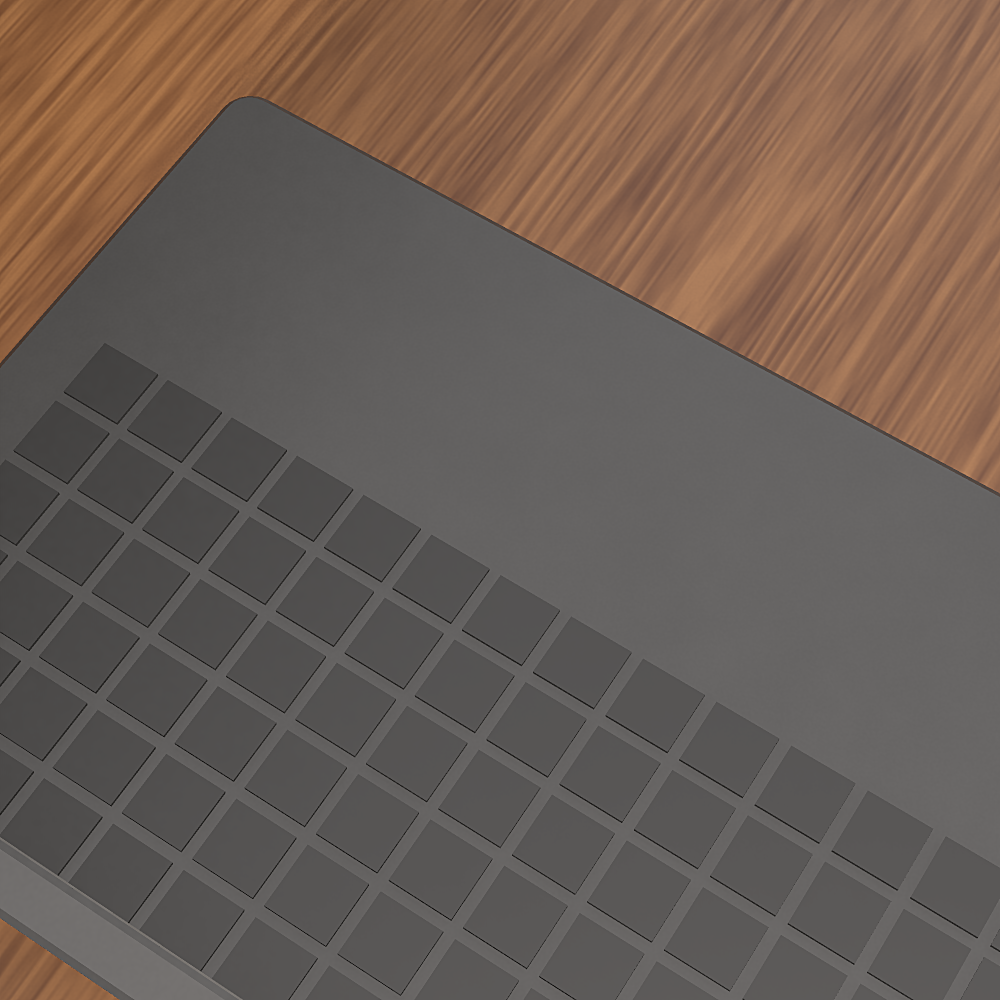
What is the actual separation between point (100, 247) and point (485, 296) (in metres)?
0.102

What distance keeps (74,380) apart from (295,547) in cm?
7.1

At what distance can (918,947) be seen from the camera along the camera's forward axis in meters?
0.453

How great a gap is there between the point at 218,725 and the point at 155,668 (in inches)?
0.79

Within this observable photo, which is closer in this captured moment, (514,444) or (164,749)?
(164,749)

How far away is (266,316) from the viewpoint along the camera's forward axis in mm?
526

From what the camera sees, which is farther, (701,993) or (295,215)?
(295,215)

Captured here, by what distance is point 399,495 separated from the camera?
50.3cm

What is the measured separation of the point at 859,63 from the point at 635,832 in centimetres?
22.7

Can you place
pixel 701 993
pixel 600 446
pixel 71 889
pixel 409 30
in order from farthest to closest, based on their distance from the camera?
pixel 409 30 > pixel 600 446 > pixel 701 993 > pixel 71 889

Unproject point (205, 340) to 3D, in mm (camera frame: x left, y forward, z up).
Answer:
(71, 523, 39)

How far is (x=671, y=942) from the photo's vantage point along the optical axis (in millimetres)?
453

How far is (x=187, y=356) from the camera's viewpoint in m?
0.521

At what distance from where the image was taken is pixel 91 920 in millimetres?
271

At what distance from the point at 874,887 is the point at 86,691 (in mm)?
178

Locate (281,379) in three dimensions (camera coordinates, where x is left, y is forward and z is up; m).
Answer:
(0.052, 0.518, 0.029)

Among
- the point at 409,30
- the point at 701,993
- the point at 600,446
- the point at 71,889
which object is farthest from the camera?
the point at 409,30

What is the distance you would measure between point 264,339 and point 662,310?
99mm

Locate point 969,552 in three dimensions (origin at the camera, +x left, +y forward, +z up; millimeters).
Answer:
(-108, 495, -12)

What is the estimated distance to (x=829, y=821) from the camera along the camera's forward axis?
18.32 inches

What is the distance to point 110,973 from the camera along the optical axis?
0.268 meters

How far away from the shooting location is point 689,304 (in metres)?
0.540

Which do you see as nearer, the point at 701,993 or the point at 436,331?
the point at 701,993
